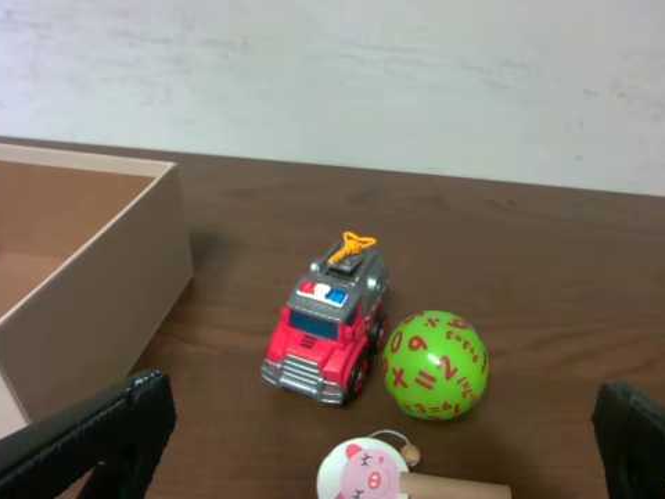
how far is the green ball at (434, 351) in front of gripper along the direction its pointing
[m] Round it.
0.13 m

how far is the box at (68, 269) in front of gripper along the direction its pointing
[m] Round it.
0.12 m

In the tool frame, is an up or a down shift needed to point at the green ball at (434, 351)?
Down

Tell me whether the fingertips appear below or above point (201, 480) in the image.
Above

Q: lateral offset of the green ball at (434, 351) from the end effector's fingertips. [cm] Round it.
3 cm to the right

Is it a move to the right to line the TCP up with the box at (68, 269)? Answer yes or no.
No

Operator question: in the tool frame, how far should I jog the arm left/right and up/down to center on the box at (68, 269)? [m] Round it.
0.15 m to the left, 0.03 m down

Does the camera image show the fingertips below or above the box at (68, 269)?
Below

